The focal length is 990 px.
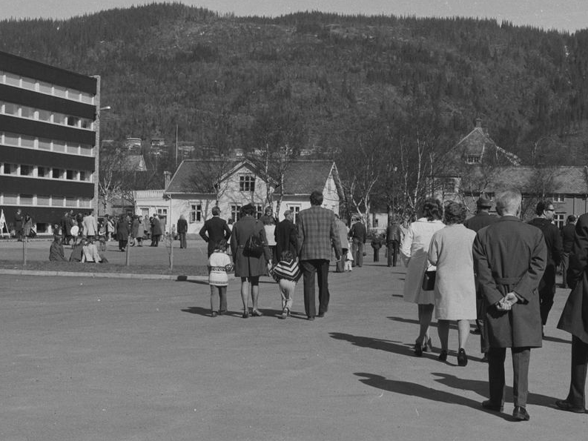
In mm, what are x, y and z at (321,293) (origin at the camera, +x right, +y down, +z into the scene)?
(429, 1148, 15438)

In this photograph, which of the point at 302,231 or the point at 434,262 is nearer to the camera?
the point at 434,262

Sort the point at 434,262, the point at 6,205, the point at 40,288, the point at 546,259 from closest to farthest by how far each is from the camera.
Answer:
the point at 546,259
the point at 434,262
the point at 40,288
the point at 6,205

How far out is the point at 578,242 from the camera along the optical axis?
25.9 feet

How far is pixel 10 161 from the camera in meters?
75.8

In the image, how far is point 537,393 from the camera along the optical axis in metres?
8.92

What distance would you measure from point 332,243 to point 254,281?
1.44 meters

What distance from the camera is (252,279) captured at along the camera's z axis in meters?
15.8

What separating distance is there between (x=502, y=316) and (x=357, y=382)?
6.41 ft

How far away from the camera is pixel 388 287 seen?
2308 centimetres

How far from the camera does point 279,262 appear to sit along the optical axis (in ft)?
50.8

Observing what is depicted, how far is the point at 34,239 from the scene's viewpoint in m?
69.2

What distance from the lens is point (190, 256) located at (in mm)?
41175

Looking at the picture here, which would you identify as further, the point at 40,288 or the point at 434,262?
the point at 40,288

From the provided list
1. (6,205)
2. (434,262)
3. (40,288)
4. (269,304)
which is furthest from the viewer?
(6,205)

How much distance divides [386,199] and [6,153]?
29903mm

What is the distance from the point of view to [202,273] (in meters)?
25.7

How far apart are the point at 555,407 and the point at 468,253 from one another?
2.61 m

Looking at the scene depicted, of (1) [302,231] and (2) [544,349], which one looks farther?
(1) [302,231]

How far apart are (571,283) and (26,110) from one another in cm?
7439

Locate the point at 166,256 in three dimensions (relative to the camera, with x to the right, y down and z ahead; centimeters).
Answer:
(-509, 145, 3939)

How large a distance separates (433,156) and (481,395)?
69.4m

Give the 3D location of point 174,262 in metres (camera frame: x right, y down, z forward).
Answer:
(-4.19, 1.46, 34.64)
